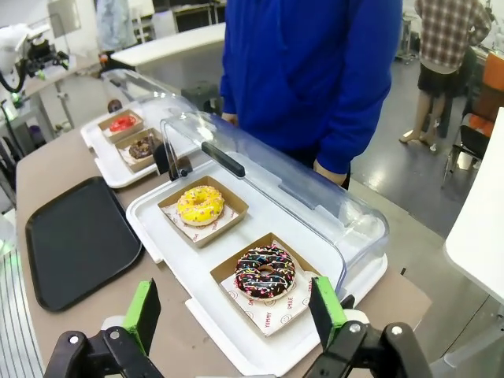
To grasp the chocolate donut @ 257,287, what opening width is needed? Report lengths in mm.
92

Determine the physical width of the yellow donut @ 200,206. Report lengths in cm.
9.0

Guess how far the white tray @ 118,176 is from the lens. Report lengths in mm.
682

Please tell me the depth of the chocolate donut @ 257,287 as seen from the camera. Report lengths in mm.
409

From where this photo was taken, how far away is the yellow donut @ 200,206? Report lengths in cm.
54.2

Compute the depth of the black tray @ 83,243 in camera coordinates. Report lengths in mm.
533

